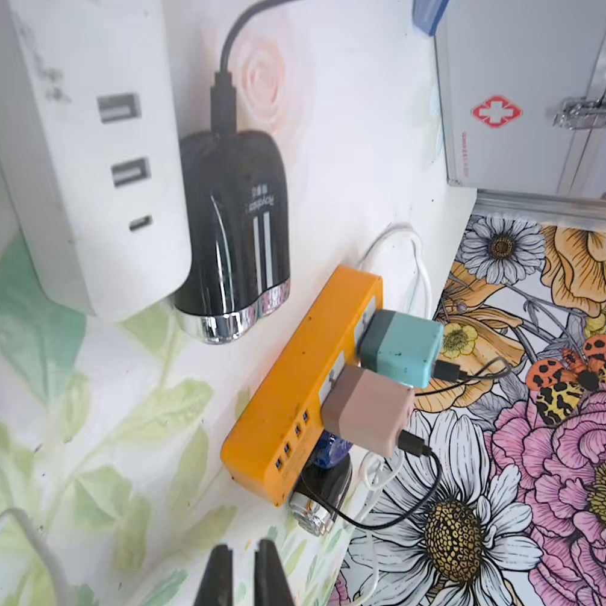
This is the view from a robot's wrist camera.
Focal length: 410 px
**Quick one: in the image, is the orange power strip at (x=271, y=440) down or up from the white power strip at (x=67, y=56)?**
down

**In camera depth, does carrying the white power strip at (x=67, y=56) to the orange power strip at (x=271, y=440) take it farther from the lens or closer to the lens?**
farther

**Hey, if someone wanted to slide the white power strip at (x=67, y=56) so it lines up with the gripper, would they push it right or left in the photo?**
right

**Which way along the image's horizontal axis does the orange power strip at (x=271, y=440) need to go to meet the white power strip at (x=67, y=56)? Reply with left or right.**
left

